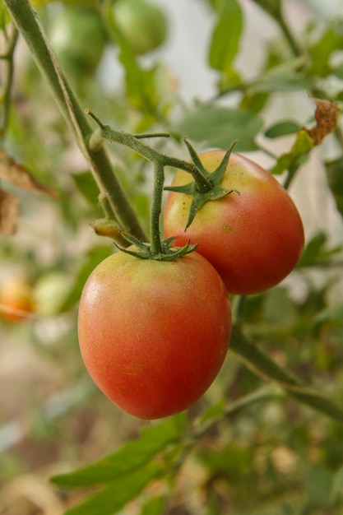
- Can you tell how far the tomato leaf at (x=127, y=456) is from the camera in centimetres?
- Somewhere near 36.5 cm.
